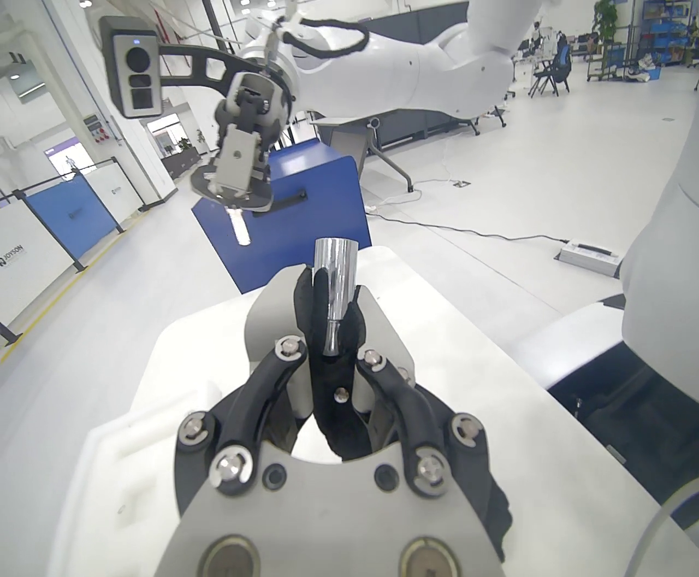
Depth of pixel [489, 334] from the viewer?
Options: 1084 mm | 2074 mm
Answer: 1084 mm
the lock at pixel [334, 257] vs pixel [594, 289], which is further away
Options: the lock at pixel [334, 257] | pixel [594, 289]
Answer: pixel [594, 289]
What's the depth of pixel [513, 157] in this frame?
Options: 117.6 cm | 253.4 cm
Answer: 253.4 cm
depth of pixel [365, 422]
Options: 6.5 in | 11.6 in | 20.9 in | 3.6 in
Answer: 3.6 in
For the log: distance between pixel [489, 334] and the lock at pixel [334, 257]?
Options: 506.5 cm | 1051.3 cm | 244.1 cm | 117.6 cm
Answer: 117.6 cm
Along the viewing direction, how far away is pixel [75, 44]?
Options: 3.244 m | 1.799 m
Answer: 3.244 m
